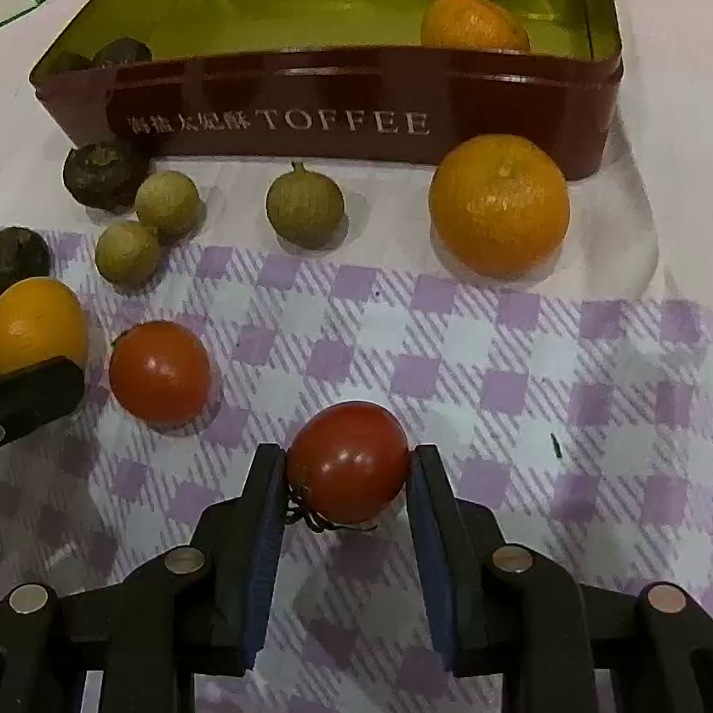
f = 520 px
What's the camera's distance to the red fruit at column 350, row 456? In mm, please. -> 108mm
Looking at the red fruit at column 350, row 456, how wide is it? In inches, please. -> 1.0in
